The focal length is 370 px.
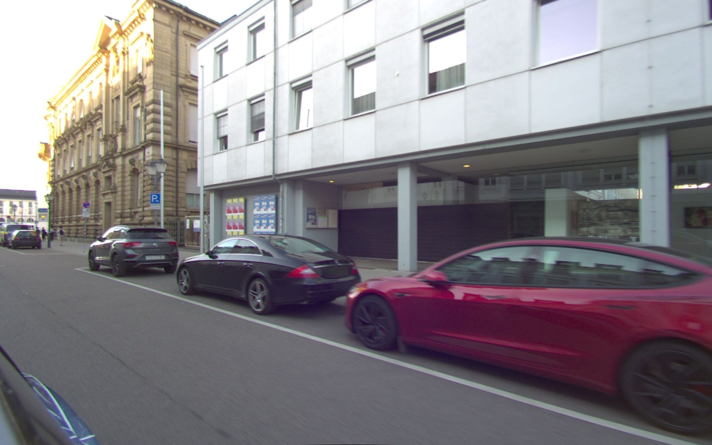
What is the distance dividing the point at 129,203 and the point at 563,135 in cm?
3031

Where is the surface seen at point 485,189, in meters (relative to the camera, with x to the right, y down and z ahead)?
(5.76, -1.31, 15.81)

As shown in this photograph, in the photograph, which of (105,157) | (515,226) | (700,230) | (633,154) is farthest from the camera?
(105,157)

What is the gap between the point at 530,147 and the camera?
32.5 feet

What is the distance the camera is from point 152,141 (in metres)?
25.7

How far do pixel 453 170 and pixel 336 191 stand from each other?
6.19 meters

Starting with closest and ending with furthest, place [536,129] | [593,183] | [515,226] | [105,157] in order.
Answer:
[536,129]
[515,226]
[593,183]
[105,157]

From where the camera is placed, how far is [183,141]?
27.8 m

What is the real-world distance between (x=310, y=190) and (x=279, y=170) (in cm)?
163

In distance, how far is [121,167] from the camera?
30.0 metres

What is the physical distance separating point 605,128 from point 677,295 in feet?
22.5

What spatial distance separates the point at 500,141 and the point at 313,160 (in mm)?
7161

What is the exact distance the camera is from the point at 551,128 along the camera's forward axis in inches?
350

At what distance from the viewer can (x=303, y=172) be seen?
14957mm

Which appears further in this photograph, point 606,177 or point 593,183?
point 593,183

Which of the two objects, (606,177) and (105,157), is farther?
(105,157)

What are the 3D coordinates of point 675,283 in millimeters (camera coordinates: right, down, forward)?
(2475, 461, 2819)

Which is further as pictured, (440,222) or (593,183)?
(593,183)

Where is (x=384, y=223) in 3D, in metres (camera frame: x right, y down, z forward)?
(1.47, 0.09, 15.95)

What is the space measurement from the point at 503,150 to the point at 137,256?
11051mm

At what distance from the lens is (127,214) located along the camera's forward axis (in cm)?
2943

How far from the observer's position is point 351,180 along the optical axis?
15.9 metres

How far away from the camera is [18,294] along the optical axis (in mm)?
8341
